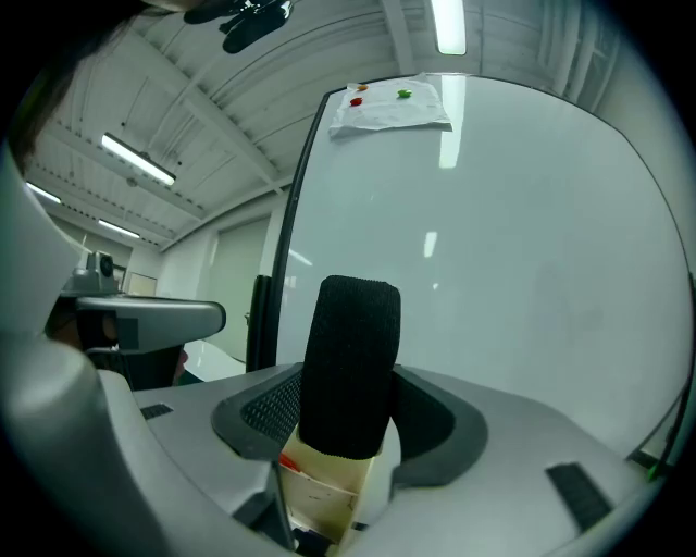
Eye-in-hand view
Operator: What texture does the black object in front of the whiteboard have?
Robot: It has a fine, ribbed, fabric-like texture.
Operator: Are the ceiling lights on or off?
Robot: Switched on
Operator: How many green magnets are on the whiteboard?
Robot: There is one green magnet.
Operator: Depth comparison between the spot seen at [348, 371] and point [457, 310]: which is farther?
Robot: point [457, 310]
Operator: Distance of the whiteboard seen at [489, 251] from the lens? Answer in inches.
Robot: 4.8
